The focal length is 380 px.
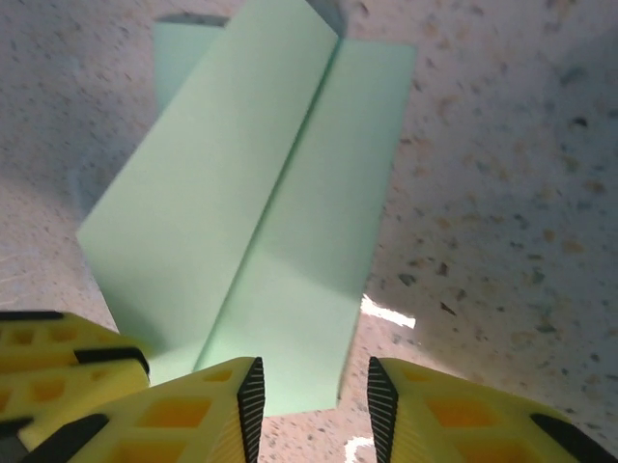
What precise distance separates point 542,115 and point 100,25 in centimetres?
15.9

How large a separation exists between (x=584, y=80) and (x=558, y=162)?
15 millimetres

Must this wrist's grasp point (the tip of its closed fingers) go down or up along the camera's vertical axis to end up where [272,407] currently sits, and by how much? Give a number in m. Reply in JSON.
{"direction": "down", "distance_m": 0.032}

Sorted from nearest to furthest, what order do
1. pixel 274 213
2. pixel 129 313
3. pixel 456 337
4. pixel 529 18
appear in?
pixel 529 18, pixel 456 337, pixel 274 213, pixel 129 313

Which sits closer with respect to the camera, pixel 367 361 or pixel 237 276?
pixel 367 361

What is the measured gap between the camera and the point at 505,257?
82mm

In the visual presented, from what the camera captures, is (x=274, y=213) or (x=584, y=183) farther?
(x=274, y=213)

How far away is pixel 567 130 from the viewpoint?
6.9 centimetres

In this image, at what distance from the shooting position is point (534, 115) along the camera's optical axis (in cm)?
7.2

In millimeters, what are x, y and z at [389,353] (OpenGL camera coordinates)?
(22, -33, -107)

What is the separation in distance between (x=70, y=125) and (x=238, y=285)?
12.5 cm

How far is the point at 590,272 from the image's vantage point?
0.07m

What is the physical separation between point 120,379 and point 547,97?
141 millimetres

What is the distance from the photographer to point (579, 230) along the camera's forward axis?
72 mm

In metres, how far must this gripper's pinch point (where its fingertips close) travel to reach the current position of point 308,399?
0.05

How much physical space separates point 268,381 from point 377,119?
0.10 m

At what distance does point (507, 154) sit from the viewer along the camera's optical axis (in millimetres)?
76

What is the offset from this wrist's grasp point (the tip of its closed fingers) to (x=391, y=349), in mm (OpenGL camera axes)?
(21, 3, -13)

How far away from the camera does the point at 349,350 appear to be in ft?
0.38

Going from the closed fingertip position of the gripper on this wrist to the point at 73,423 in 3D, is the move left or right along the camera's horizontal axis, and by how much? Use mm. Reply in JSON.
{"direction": "left", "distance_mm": 40}

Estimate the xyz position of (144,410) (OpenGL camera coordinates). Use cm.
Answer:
(-2.9, -3.1, -6.5)

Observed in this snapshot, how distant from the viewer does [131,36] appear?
0.14m

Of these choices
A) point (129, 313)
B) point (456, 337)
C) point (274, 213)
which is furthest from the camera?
point (129, 313)

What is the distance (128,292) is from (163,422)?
79 millimetres

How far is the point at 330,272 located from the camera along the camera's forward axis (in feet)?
0.36

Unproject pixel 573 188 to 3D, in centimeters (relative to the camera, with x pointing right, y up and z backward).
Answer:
(5.0, 0.9, -7.1)

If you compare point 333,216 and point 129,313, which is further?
point 129,313
